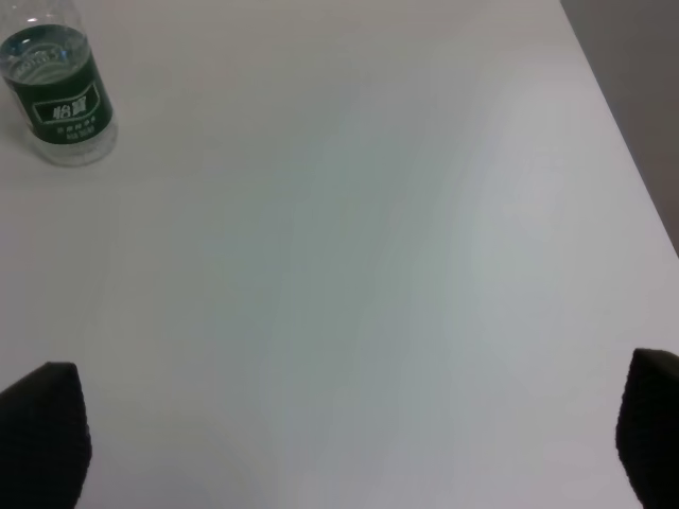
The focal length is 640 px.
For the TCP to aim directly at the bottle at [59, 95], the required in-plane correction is 18.1 centimetres left and 1.2 centimetres up.
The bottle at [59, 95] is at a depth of 41.3 centimetres.
